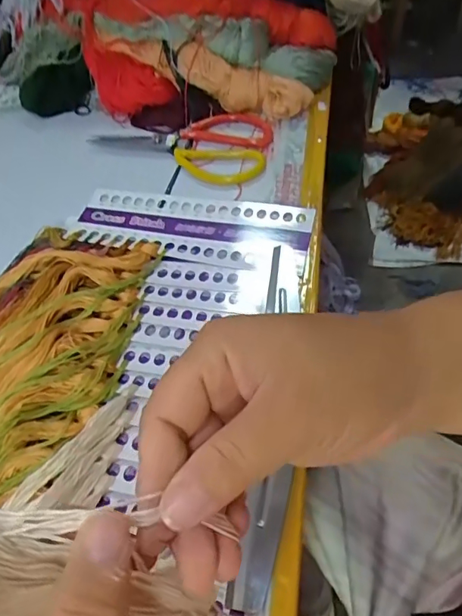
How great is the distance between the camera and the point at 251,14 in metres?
0.58

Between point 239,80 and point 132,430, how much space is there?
40.9cm

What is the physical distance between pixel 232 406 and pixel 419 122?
1.32 m

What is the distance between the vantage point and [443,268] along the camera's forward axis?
3.802ft

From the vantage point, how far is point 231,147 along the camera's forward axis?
1.814 feet

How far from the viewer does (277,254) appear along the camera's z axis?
0.47 metres

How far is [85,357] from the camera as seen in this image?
405 millimetres

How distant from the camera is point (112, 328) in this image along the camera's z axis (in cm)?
42.4

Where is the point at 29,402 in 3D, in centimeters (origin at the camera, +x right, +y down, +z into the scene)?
(-15.4, 7.2, 37.3)

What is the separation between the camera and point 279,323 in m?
0.19

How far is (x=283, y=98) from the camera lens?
0.56m

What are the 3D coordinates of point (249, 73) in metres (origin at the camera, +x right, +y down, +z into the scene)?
(0.021, -0.272, 0.568)

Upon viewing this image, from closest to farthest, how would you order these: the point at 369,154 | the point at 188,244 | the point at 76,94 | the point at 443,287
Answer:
1. the point at 188,244
2. the point at 76,94
3. the point at 443,287
4. the point at 369,154

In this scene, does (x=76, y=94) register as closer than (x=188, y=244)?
No

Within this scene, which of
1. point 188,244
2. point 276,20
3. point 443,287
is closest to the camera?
point 188,244

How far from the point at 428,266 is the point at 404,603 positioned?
88.6 centimetres

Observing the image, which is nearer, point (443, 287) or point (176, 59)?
point (176, 59)

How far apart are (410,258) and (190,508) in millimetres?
1117

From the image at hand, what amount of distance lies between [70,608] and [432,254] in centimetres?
118.7

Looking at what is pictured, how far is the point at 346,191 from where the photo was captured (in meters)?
1.19

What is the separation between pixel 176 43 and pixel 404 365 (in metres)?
0.52

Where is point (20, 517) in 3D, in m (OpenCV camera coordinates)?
(-0.066, 0.066, 0.154)

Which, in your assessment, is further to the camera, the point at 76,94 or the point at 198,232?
the point at 76,94
